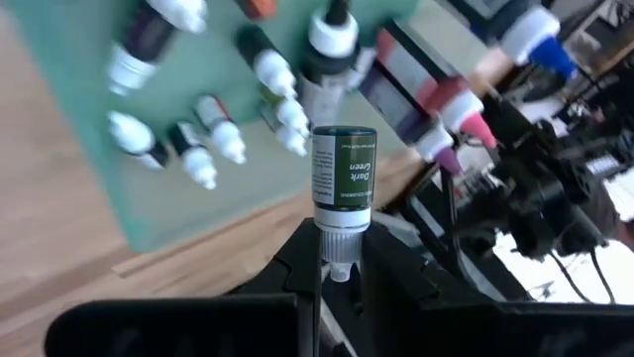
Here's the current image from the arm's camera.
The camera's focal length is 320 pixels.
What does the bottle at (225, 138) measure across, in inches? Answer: 0.7
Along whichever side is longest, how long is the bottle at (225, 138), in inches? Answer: 2.0
